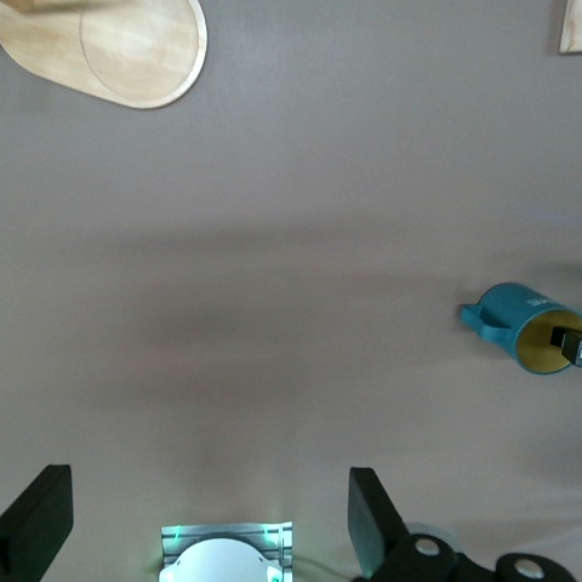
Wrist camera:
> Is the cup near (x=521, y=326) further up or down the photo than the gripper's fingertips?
up
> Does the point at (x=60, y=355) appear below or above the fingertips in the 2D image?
above
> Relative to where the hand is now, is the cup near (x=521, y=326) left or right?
right
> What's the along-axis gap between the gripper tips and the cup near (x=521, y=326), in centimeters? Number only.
32.8
